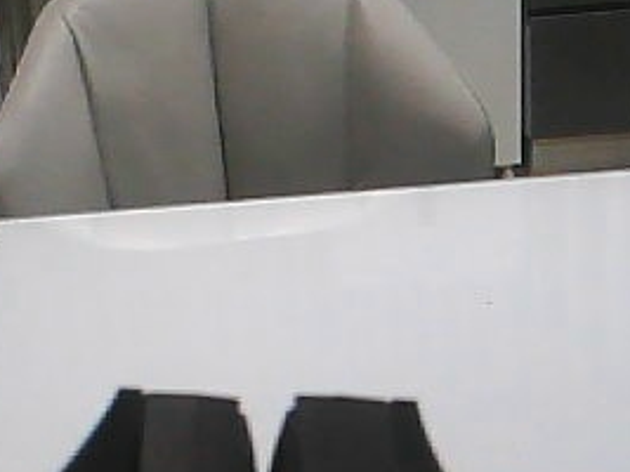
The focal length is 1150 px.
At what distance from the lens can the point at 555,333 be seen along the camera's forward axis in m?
0.646

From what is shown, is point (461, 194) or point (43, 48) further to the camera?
point (43, 48)

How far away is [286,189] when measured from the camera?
1.183 m

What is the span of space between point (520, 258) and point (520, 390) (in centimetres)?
19.3

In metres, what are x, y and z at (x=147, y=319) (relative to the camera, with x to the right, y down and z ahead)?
(-0.102, 0.051, 0.703)

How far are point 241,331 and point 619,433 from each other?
230 mm

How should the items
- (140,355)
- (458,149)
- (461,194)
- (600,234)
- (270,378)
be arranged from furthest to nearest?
(458,149), (461,194), (600,234), (140,355), (270,378)

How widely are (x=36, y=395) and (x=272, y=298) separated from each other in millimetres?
171

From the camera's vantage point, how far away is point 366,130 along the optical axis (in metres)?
1.148

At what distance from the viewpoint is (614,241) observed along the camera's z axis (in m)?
0.779

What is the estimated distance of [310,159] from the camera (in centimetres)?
117.3

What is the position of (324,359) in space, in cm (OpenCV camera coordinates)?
(0.5, 6.8, 63.2)

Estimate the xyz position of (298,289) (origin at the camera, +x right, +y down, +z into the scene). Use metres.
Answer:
(-0.011, 0.034, 0.733)

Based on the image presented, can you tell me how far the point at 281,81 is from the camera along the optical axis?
1.172 m

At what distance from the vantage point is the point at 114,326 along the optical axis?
69.4 centimetres

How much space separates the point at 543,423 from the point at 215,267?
0.297 m

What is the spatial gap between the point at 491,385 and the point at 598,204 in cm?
30.8

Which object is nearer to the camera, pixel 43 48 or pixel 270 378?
pixel 270 378

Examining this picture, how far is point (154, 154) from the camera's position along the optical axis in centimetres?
115.6

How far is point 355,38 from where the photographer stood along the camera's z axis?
115.6 centimetres

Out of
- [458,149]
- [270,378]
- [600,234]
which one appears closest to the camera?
[270,378]

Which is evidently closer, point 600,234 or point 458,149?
point 600,234

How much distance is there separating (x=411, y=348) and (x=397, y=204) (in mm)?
265
